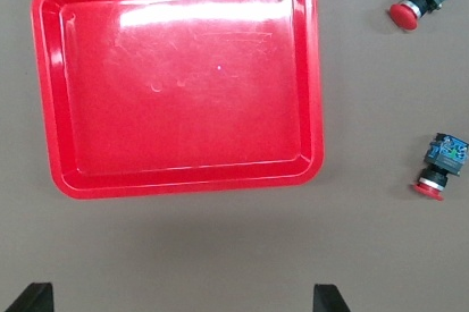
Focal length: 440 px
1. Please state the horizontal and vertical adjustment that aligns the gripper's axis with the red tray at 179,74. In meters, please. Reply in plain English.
To line the gripper up with the red tray at 179,74 in its own frame, it should move 0.030 meters left and 0.094 meters up.
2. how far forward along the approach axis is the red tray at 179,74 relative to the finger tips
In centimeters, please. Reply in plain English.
Along where the gripper points, the separation between its tips and the red tray at 179,74 is 38.9 centimeters.
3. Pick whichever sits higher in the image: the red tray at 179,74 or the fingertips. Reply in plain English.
The red tray at 179,74 is higher in the image.
